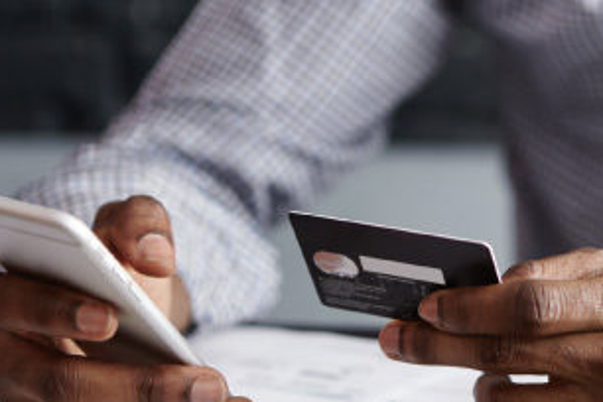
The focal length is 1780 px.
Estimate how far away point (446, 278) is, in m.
0.739
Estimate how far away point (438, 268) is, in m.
0.734
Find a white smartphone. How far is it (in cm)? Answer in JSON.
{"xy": [69, 267], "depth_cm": 76.9}
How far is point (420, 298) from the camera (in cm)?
75.2
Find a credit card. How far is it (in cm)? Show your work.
Pixel: (385, 265)
Endpoints: (300, 253), (497, 276)
Span in pixels = √((497 - 300)² + (276 - 253)²) = 198 px
Real span ≈ 8.3 cm
Distance = focal length × real span / span in pixels = 1780 × 8.3 / 198 = 74.6 cm
